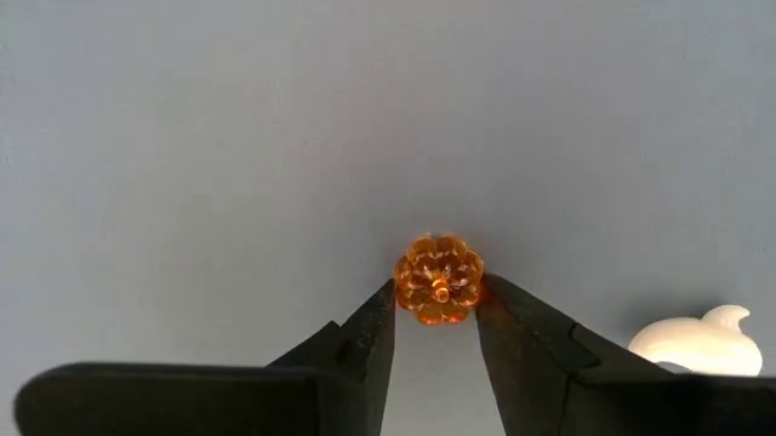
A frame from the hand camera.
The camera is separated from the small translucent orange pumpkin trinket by 9.5 cm.
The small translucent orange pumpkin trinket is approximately 2.1 cm in width.
